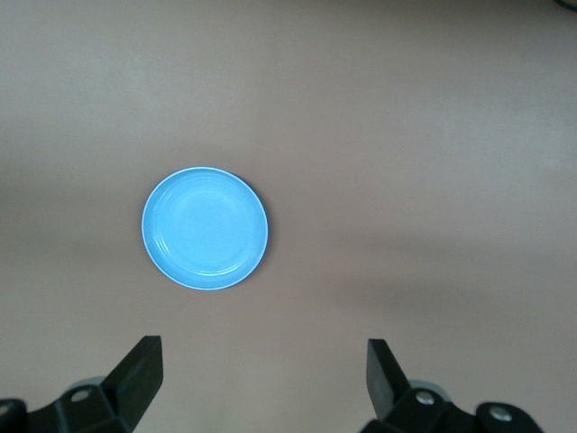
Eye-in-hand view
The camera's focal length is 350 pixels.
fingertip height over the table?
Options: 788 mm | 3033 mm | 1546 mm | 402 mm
402 mm
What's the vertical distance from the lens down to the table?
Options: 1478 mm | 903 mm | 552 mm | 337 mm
552 mm
